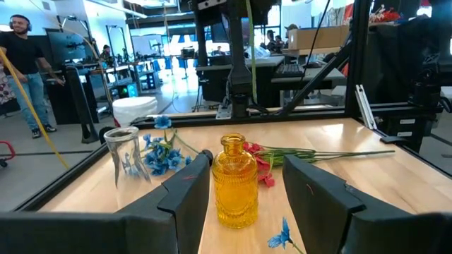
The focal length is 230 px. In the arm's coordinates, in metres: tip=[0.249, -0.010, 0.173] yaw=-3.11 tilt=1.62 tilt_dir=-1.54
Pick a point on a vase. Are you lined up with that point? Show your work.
Vase: at (234, 183)
Going straight down, the gripper lands: below the picture
Error right in the picture ~ -0.011 m
Error up in the picture ~ 0.173 m
Picture right, in the arm's axes = (cos(yaw), sin(yaw)) = (cos(-3.11), sin(-3.11)) = (-1.000, -0.032)
Picture up, in the arm's axes = (-sin(yaw), cos(yaw)) = (0.032, -1.000)
Move = error right * picture right + error up * picture up = -0.011 * (-1.000, -0.032) + 0.173 * (0.032, -1.000) = (0.017, -0.173) m
New position = tip + move = (0.249, -0.010) + (0.017, -0.173) = (0.266, -0.183) m
Length of the move = sqrt(0.017**2 + (-0.173)**2) = 0.174 m
Lined up (within 0.02 m)? 0.174 >= 0.02, so no
